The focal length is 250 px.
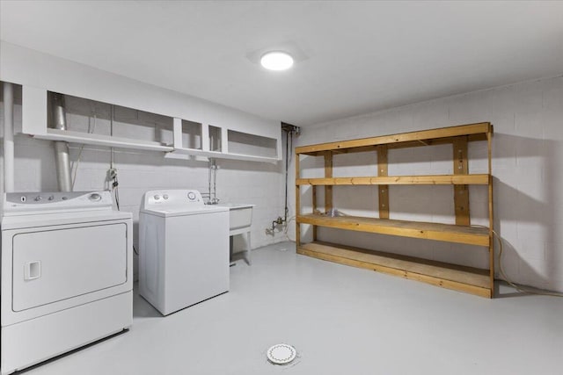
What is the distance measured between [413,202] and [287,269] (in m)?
1.89

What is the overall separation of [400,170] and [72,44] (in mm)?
3647

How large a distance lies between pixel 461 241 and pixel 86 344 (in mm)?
3231

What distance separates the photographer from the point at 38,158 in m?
2.21

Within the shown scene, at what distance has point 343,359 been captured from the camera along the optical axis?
1563 millimetres

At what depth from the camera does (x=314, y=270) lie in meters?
3.18

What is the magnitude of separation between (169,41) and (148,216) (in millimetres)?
1516

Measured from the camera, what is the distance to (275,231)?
457cm

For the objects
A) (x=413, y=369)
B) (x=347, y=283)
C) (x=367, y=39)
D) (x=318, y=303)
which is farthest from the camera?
(x=347, y=283)

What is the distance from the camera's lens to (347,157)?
13.0 feet

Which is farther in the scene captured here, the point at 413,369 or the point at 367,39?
the point at 367,39

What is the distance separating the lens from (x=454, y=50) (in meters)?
1.99

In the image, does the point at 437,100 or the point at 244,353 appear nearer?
the point at 244,353

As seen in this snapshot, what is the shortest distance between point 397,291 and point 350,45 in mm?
2304

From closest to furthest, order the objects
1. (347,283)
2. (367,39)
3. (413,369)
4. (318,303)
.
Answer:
(413,369), (367,39), (318,303), (347,283)

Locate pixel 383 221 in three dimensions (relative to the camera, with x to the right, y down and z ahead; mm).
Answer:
(1335, 451, 3316)

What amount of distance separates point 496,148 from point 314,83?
2.10m

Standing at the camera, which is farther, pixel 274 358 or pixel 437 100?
pixel 437 100

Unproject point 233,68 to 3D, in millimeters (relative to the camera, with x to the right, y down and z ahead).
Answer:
(-436, -1087, 2293)

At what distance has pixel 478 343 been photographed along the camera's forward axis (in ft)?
5.57

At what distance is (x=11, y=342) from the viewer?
57.9 inches

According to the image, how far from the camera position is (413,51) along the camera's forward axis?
2.00 m

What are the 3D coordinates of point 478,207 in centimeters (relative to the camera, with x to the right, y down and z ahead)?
(225, 23, 287)
